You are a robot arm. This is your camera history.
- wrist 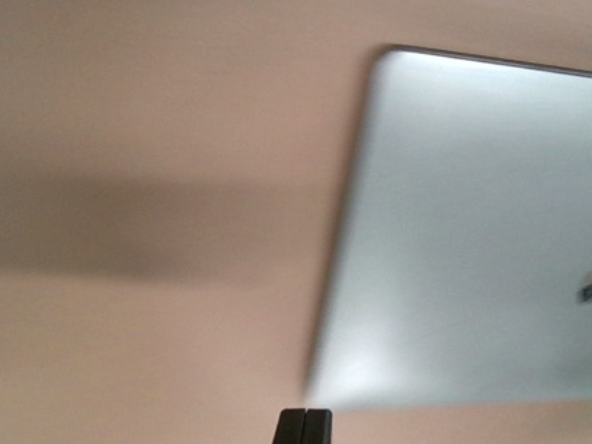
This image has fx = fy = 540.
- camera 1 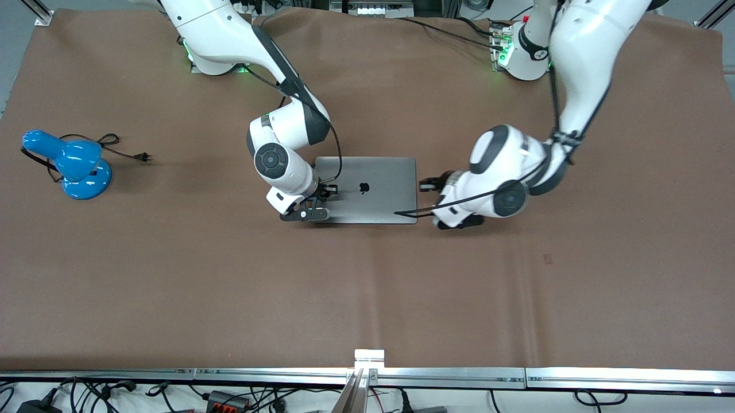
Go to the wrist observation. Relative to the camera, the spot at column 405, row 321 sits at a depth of 29.1 centimetres.
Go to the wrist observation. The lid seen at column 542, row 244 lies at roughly 27.2 centimetres from the camera.
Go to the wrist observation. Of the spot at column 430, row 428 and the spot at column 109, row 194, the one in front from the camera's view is the spot at column 109, row 194.
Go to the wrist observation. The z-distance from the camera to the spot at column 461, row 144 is 23.2 centimetres.
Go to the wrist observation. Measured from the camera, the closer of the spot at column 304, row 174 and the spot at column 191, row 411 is the spot at column 304, row 174.
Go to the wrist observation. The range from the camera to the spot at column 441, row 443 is 37.2 centimetres.
